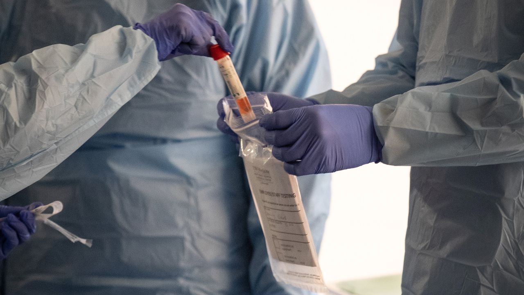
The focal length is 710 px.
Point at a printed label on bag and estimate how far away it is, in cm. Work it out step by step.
Location: (281, 214)
Endpoints: (261, 164), (303, 265)
Size in the image = √((303 - 261)² + (265 - 164)²) = 109 px
Physical size ≈ 13.1 cm
Depth = focal length · physical size / size in the image = 710 · 13.1 / 109 = 85.3 cm
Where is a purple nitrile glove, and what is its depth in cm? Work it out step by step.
Location: (322, 138)
Endpoints: (265, 137), (378, 139)
Size in the image = √((378 - 265)² + (139 - 137)²) = 113 px
Physical size ≈ 12.8 cm
Depth = focal length · physical size / size in the image = 710 · 12.8 / 113 = 80.4 cm
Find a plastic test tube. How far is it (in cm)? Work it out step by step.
Location: (232, 82)
Endpoints: (215, 44), (251, 119)
Size in the image = √((251 - 215)² + (119 - 44)²) = 83 px
Physical size ≈ 10.4 cm
Depth = focal length · physical size / size in the image = 710 · 10.4 / 83 = 89.0 cm
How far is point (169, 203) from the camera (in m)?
1.105
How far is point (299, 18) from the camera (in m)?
1.121
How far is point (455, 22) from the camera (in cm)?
84.5
